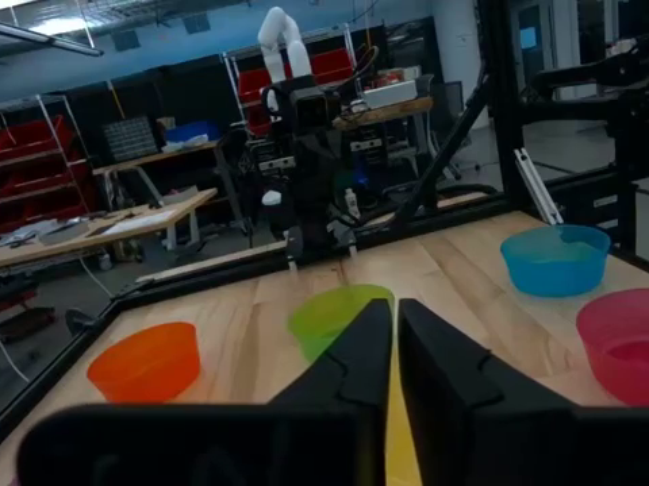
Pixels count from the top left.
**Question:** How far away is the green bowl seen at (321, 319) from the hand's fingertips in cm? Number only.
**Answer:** 42.0

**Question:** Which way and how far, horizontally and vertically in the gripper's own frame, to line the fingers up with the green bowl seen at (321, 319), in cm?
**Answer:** left: 5.9, down: 20.3

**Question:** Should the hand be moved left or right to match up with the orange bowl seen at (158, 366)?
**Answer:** left

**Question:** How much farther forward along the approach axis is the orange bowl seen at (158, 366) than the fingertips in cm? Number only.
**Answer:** 29.1

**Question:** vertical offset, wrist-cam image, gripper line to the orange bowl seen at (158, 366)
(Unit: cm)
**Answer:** down: 22.0

